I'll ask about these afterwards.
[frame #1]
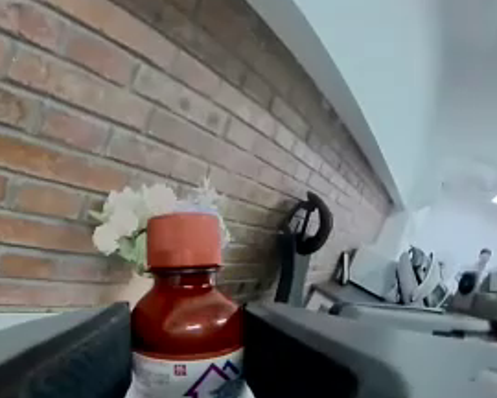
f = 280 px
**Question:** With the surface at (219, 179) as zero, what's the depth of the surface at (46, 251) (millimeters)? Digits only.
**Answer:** -263

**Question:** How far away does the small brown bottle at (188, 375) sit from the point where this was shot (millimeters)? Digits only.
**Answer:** 86

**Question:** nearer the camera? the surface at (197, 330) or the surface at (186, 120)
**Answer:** surface at (197, 330)

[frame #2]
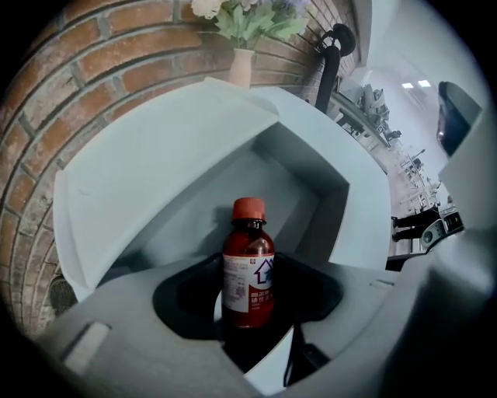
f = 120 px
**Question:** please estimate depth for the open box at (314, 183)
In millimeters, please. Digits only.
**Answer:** 158

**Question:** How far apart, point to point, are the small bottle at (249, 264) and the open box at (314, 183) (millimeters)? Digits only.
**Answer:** 144

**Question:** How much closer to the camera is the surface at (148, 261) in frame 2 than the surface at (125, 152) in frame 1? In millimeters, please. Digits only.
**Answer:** 338

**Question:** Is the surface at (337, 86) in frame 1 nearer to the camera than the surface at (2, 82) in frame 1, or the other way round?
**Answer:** surface at (2, 82) in frame 1

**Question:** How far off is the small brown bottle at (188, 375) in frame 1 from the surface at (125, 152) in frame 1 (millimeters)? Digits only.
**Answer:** 419

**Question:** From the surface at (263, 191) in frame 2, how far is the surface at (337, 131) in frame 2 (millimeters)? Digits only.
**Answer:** 386

